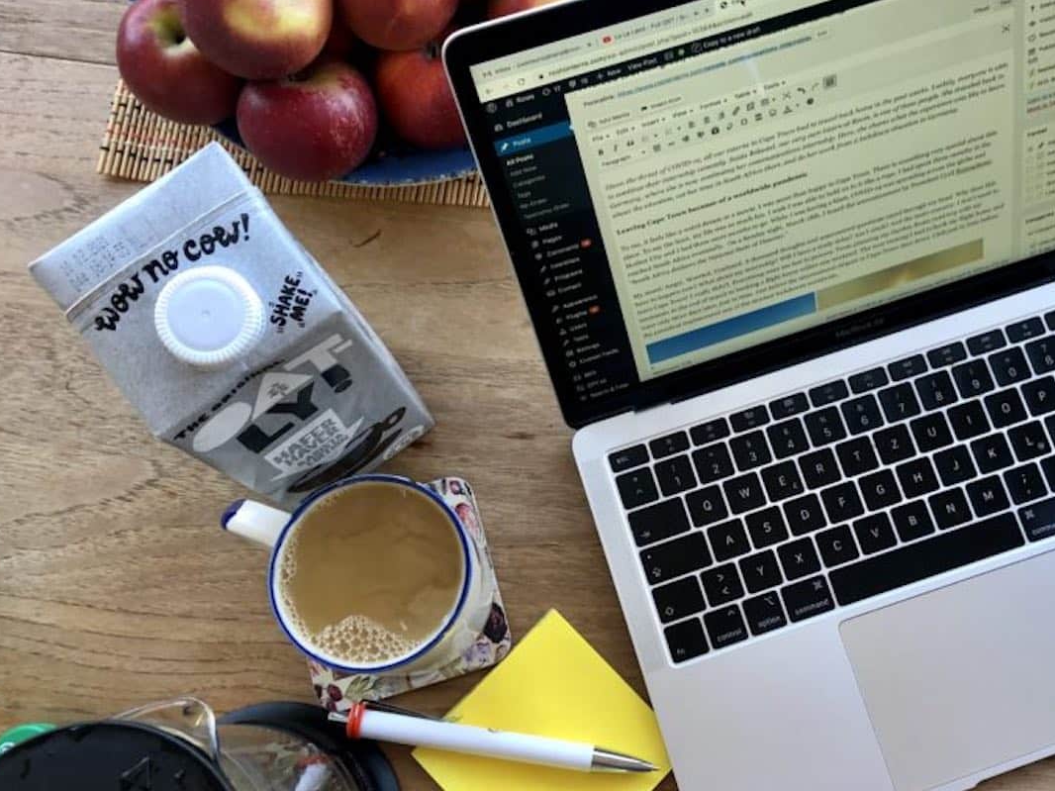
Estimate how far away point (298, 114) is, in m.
0.670
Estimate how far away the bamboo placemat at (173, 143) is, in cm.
76.5
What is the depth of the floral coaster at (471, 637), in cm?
69.9
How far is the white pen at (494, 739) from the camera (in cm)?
67.5
